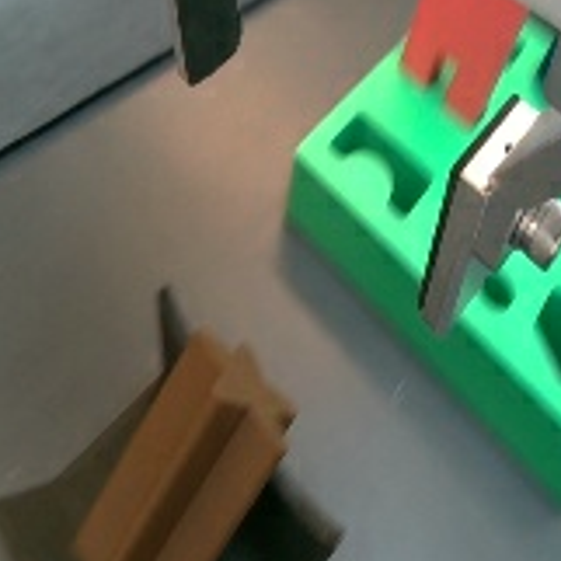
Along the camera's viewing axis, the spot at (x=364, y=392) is 34 cm out.
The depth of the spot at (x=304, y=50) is 46 cm.
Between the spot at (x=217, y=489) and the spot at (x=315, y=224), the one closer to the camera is the spot at (x=217, y=489).
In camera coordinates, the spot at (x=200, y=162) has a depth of 39 cm.
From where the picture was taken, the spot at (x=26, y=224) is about 35 cm away.
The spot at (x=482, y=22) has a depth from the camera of 33 cm.
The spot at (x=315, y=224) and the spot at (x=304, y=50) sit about 15 cm from each other.
